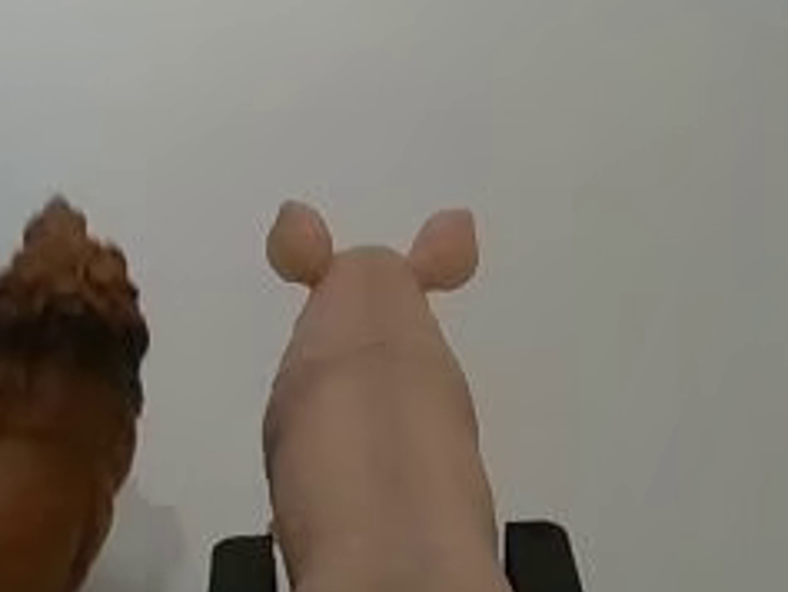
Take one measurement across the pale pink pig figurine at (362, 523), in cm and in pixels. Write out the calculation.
Physical size ≈ 2.8 cm
Endpoints: (274, 527), (496, 518)
Apparent size = sqrt((496 - 274)^2 + (527 - 518)^2) = 222 px
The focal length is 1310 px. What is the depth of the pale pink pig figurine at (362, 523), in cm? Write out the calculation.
Distance = focal length * physical size / apparent size = 1310 * 2.8 / 222 = 16.5 cm
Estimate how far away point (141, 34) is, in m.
0.386
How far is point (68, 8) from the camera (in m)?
0.394
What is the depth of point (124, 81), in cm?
36.6
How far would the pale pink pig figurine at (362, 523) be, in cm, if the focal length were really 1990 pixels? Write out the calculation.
Distance = focal length * physical size / apparent size = 1990 * 2.8 / 222 = 25.1 cm
